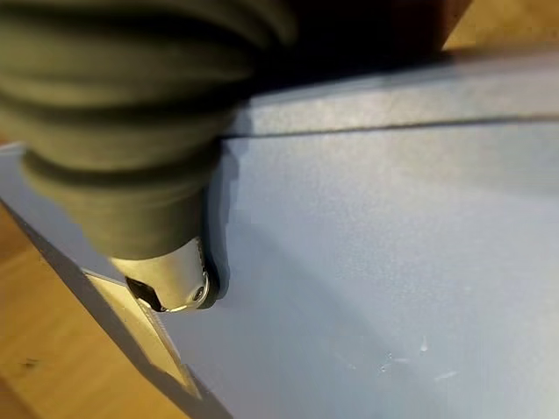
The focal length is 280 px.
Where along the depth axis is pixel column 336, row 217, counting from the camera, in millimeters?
77 mm

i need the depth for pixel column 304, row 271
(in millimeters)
94 mm

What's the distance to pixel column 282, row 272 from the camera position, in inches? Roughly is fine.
4 in

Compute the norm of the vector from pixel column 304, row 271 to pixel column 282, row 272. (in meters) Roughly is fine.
0.01 m

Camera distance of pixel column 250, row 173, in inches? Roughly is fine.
3 in

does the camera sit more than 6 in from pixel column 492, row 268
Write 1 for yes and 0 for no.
0

